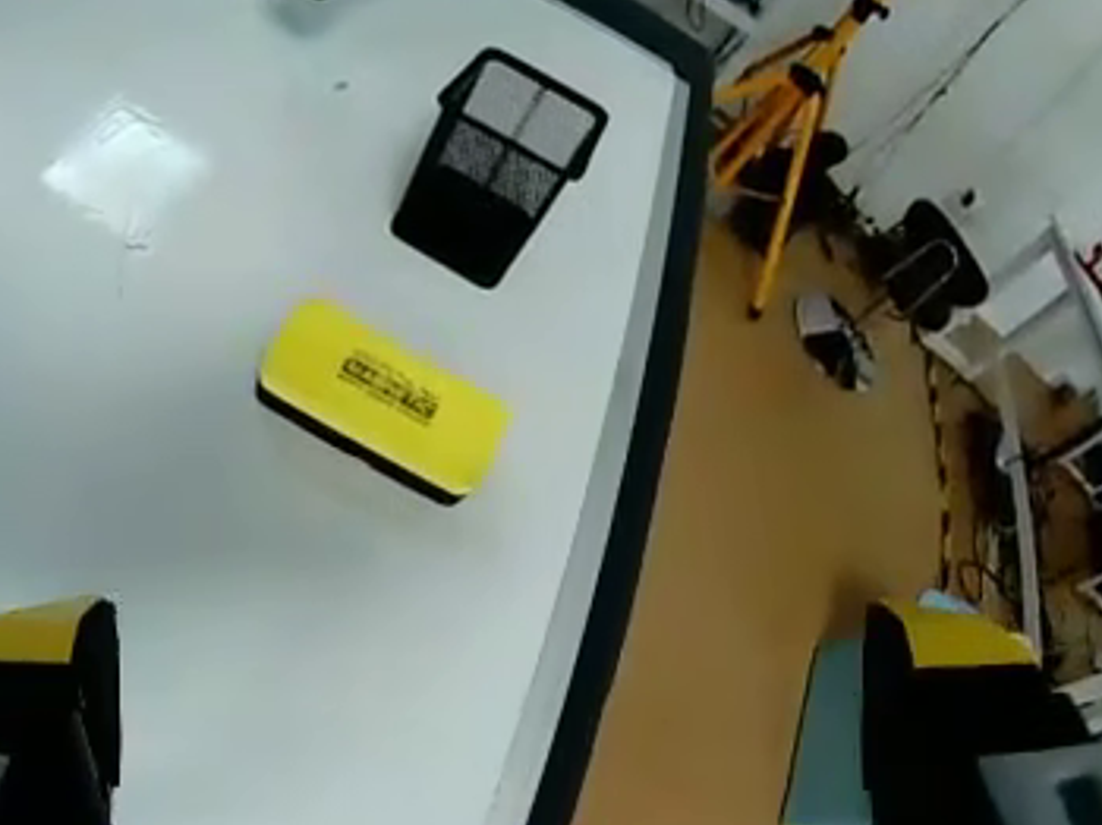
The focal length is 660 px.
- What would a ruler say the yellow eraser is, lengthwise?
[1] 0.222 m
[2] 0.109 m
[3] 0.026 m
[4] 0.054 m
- [2]
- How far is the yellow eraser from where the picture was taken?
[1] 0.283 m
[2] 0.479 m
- [1]
